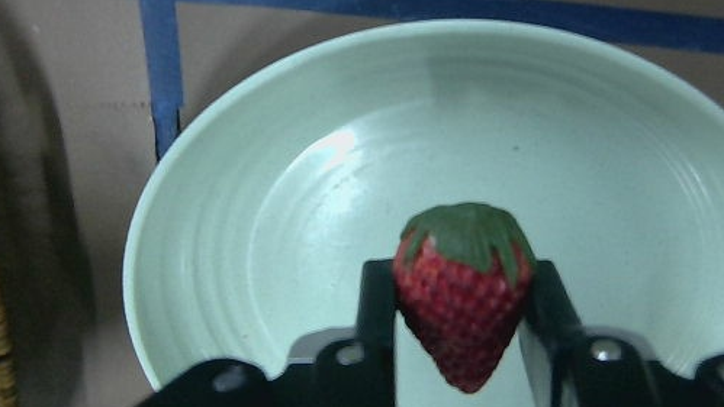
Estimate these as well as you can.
In the photo, does the plate at (x=663, y=216) lie right or left of the small red strawberry at (x=463, y=267)?
(a) left
(b) right
b
is the small red strawberry at (x=463, y=267) less than 70 millimeters across
(a) Yes
(b) No
a
